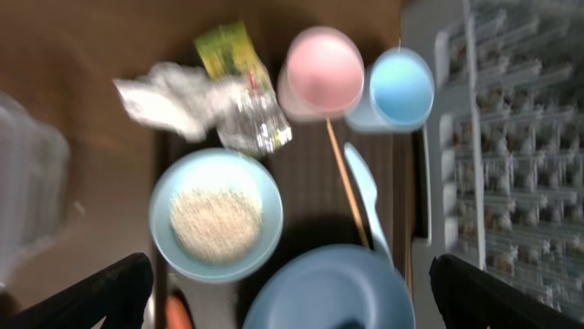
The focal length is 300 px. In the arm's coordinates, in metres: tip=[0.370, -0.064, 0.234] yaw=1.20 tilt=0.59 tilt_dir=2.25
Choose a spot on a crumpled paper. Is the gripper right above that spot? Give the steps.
Crumpled paper: at (169, 96)
Where the gripper would land: (223, 206)
Gap right in the picture: about -0.055 m
Gap up in the picture: about 0.107 m
Picture right, in the arm's axes = (cos(yaw), sin(yaw)) = (cos(1.20), sin(1.20)) = (0.362, 0.932)
Picture up, in the arm's axes = (-sin(yaw), cos(yaw)) = (-0.932, 0.362)
Move = gap right * picture right + gap up * picture up = -0.055 * (0.362, 0.932) + 0.107 * (-0.932, 0.362) = (-0.120, -0.013) m
Target = tip + move = (0.370, -0.064) + (-0.120, -0.013) = (0.250, -0.077) m
Length of the move = sqrt((-0.120)^2 + (-0.013)^2) = 0.121 m
Lined up (within 0.02 m)? 0.121 >= 0.02, so no
